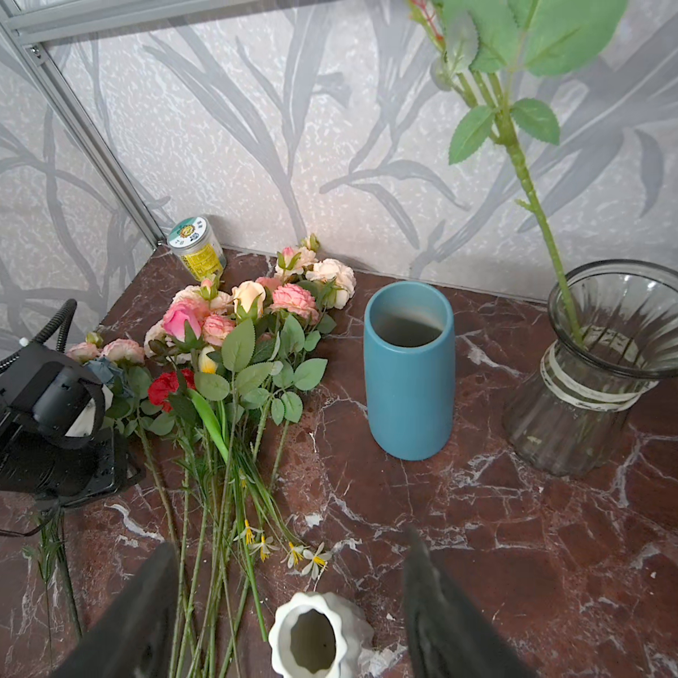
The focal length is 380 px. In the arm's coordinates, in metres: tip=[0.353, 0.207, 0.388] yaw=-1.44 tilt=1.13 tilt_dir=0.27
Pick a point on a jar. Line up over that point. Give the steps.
Jar: at (652, 323)
Spot straight below the gripper: (393, 629)
Offset right in the picture: about 0.236 m
Offset up in the picture: about 0.174 m
Picture right, in the arm's axes = (cos(yaw), sin(yaw)) = (cos(-1.44), sin(-1.44)) = (0.130, -0.991)
Picture up, in the arm's axes = (-sin(yaw), cos(yaw)) = (0.991, 0.130)
Move = offset right * picture right + offset up * picture up = 0.236 * (0.130, -0.991) + 0.174 * (0.991, 0.130) = (0.203, -0.211) m
Goal = tip + move = (0.353, 0.207) + (0.203, -0.211) = (0.556, -0.004) m
Length of the move = sqrt(0.203^2 + (-0.211)^2) = 0.293 m
Already lined up (within 0.02 m)? 0.293 >= 0.02, so no
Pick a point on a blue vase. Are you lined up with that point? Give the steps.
Blue vase: at (407, 314)
Spot straight below the gripper: (393, 629)
Offset right in the picture: about 0.060 m
Offset up in the picture: about 0.215 m
Picture right, in the arm's axes = (cos(yaw), sin(yaw)) = (cos(-1.44), sin(-1.44)) = (0.130, -0.991)
Picture up, in the arm's axes = (-sin(yaw), cos(yaw)) = (0.991, 0.130)
Move = offset right * picture right + offset up * picture up = 0.060 * (0.130, -0.991) + 0.215 * (0.991, 0.130) = (0.221, -0.032) m
Goal = tip + move = (0.353, 0.207) + (0.221, -0.032) = (0.574, 0.175) m
Length of the move = sqrt(0.221^2 + (-0.032)^2) = 0.223 m
Lined up (within 0.02 m)? 0.223 >= 0.02, so no
